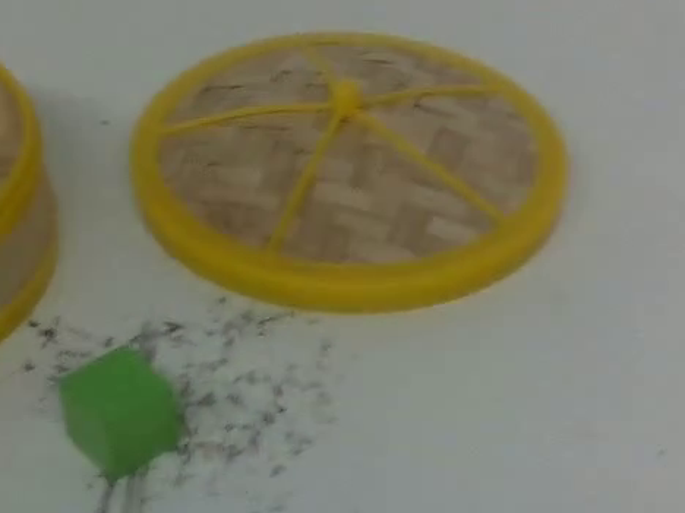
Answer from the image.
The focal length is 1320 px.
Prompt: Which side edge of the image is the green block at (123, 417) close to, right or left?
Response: left

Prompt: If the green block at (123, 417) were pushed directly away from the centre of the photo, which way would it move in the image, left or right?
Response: left

